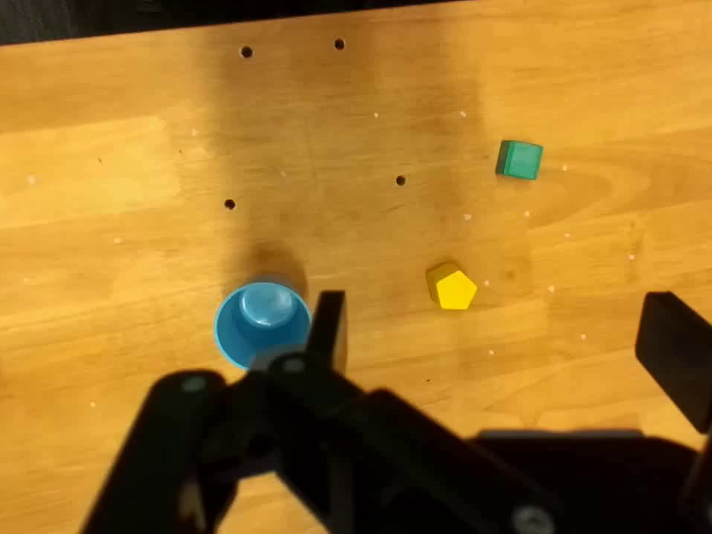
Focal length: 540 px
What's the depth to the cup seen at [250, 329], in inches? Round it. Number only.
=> 21
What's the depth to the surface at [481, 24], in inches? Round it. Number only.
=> 20
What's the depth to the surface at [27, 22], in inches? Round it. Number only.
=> 46
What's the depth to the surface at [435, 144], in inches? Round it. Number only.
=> 20
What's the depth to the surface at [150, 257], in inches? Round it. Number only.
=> 20
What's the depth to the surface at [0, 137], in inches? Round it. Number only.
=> 19
